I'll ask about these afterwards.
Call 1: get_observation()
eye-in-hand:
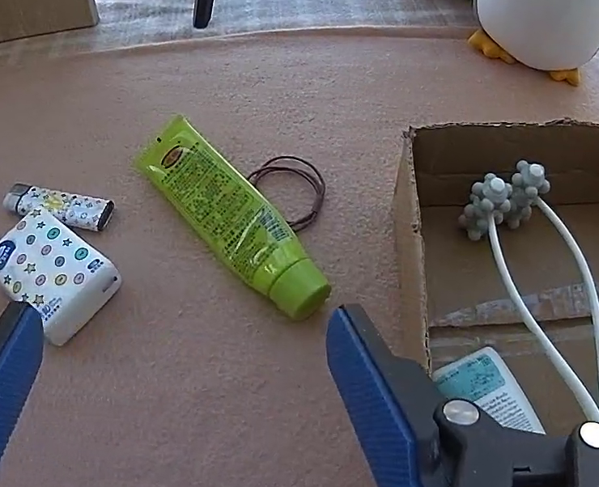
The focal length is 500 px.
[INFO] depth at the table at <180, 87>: 370 millimeters
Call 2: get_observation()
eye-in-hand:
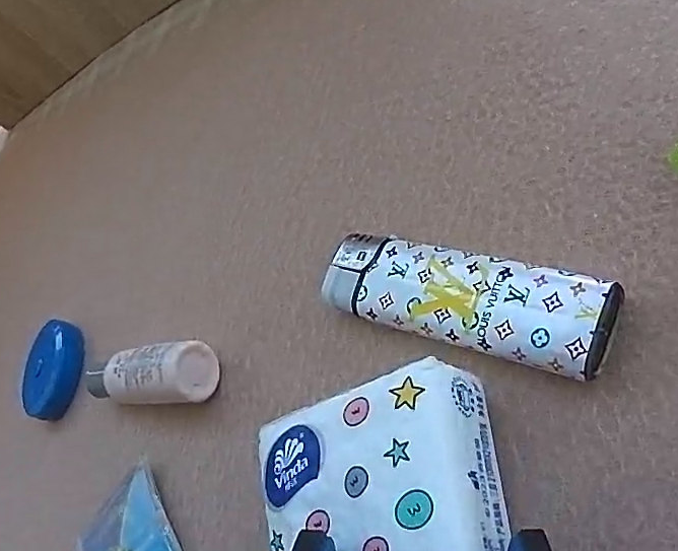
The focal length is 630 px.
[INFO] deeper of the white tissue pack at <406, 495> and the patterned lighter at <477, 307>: the patterned lighter
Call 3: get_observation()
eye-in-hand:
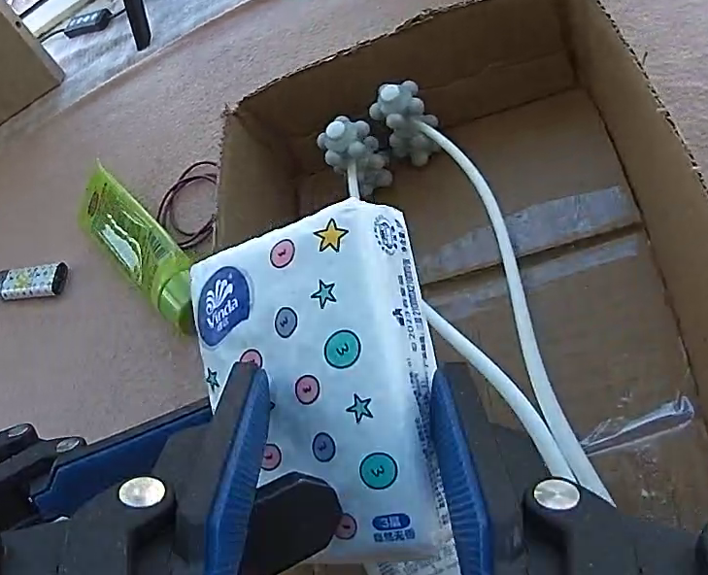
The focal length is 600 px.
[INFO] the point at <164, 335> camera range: 313 millimeters
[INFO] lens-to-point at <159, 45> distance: 449 millimeters
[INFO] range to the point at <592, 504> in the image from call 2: 116 millimeters
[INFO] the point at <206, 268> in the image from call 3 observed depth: 140 millimeters
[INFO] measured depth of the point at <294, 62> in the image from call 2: 257 millimeters
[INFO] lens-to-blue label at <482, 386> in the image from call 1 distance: 214 millimeters
